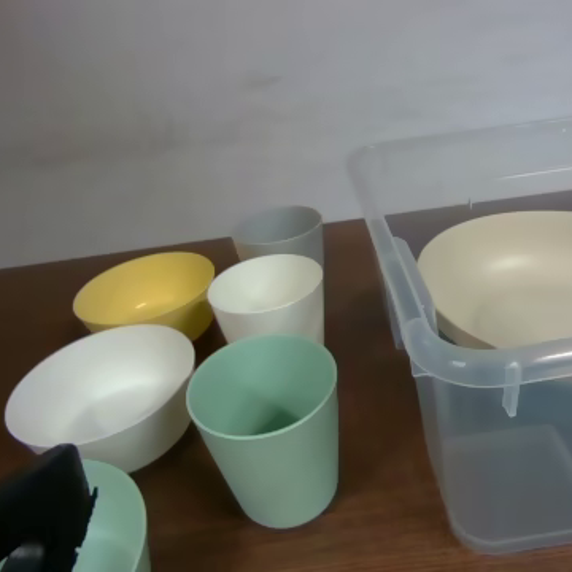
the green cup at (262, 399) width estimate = 6.3 cm
